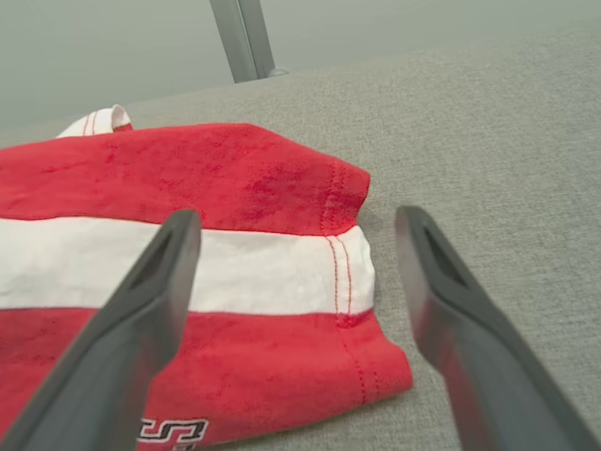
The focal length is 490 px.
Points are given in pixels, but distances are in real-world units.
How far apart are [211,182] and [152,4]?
23.33 inches

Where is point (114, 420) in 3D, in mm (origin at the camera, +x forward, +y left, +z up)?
(67, 25, -26)

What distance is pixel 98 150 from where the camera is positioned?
208 millimetres

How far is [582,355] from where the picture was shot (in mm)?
184

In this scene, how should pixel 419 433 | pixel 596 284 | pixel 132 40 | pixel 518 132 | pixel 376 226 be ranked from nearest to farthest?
pixel 419 433
pixel 596 284
pixel 376 226
pixel 518 132
pixel 132 40

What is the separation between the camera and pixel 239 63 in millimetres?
752

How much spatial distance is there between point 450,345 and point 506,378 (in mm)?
11

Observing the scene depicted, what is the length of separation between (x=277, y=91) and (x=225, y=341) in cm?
26.3

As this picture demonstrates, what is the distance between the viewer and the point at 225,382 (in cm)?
17.7

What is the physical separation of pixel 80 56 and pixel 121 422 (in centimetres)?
79.7

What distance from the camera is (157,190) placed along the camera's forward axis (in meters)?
0.207

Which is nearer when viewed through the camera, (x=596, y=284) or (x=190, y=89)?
(x=596, y=284)

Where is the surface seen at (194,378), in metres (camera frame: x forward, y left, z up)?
(0.176, 0.037, -0.054)

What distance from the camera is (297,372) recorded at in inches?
7.05

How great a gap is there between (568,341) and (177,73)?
0.699m

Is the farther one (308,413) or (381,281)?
(381,281)

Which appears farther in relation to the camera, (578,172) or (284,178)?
(578,172)

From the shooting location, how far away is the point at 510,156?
271 millimetres

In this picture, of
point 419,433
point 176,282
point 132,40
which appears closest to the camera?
point 176,282

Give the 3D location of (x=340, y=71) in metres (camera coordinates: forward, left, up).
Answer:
(0.418, -0.035, 0.133)

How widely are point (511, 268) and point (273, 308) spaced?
10.3 cm

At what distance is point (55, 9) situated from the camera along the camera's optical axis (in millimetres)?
690

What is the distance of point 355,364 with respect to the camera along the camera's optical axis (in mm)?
183
